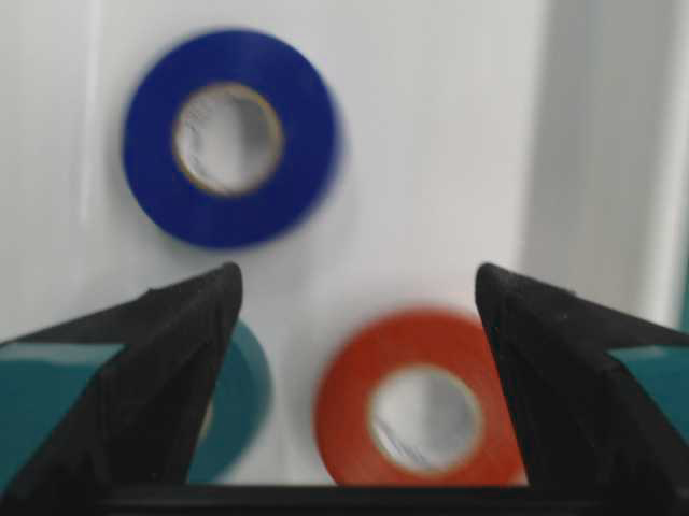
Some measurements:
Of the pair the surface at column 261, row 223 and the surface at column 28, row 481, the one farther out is the surface at column 261, row 223.
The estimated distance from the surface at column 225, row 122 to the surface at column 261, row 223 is 40 mm.
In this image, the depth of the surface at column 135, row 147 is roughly 227 mm.
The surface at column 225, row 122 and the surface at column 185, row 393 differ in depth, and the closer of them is the surface at column 185, row 393.
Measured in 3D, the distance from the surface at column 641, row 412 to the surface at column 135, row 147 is 183 mm.
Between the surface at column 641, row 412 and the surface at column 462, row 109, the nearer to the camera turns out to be the surface at column 641, row 412.
